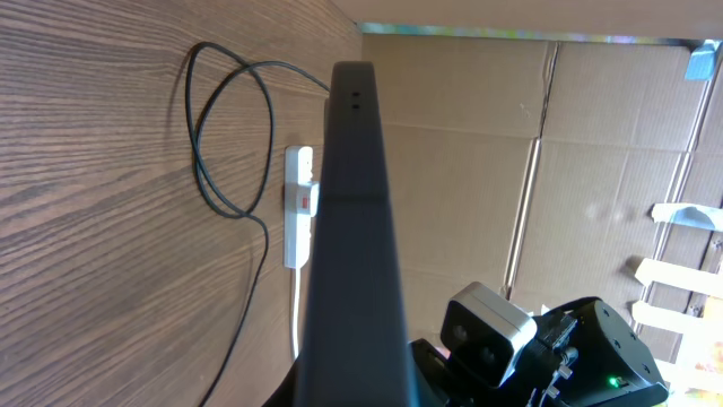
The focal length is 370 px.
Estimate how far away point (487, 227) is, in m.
0.927
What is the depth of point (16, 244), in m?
0.230
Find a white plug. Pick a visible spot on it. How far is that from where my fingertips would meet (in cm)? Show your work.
Where the fingertips would meet: at (358, 334), depth: about 9.5 cm
White plug: at (299, 187), depth: about 58.4 cm
Forward = object depth - fingertip depth = 58.4 - 9.5 = 48.9 cm
Right of the fingertips: about -9.8 cm
Down from the fingertips: about -6.1 cm
Distance = sqrt(forward^2 + right^2 + down^2) = sqrt(48.9^2 + (-9.8)^2 + (-6.1)^2) = 50.2 cm
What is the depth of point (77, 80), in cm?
25.3
